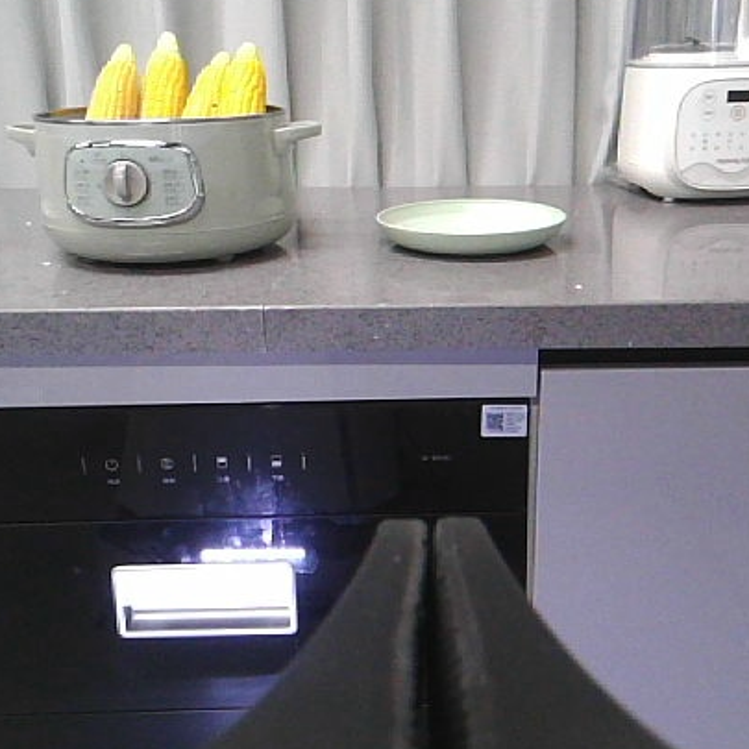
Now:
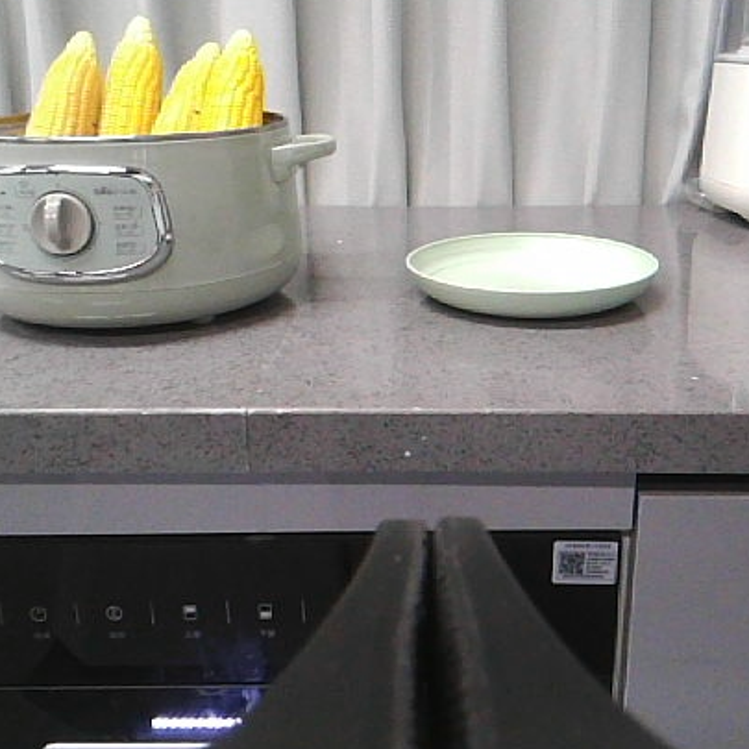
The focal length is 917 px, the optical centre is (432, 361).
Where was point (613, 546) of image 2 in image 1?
[523, 408]
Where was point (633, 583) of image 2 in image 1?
[539, 435]
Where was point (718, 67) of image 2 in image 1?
[628, 71]
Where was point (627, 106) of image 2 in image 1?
[559, 103]
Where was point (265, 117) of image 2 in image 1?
[267, 108]
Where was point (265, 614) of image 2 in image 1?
[276, 463]
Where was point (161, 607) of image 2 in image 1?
[202, 459]
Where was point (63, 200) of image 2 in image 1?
[127, 165]
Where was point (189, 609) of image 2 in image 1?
[221, 460]
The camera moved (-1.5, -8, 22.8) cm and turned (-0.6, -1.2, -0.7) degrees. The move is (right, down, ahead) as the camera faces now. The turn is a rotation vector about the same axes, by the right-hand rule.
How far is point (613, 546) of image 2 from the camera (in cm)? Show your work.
Same point in image 1: (523, 408)
Lens distortion: small
With the camera's turn undone = (523, 408) rotated by (0.6, 1.2, 0.7) degrees = (542, 400)
Parallax in y = 400 - 546 = -146 px
Pixels from centre = 400 - 361 = 39 px
Depth = (focal length * move down - pixels from centre * move ahead) / parallax = (917 * (-8) - 39 * 22.8) / (-146) = (-7336 - 889.2) / (-146) = -8225.2 / (-146) = 56.3 cm
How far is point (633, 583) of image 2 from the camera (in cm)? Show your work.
Same point in image 1: (539, 435)
Lens distortion: small
With the camera's turn undone = (539, 435) rotated by (0.6, 1.2, 0.7) degrees = (558, 427)
Parallax in y = 427 - 583 = -156 px
Pixels from centre = 427 - 361 = 66 px
Depth = (focal length * move down - pixels from centre * move ahead) / parallax = (917 * (-8) - 66 * 22.8) / (-156) = (-7336 - 1504.8) / (-156) = -8840.8 / (-156) = 56.7 cm
